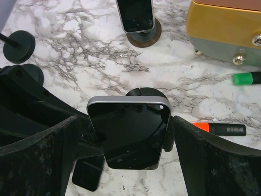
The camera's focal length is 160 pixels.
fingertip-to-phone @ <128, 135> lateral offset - right 0.3 cm
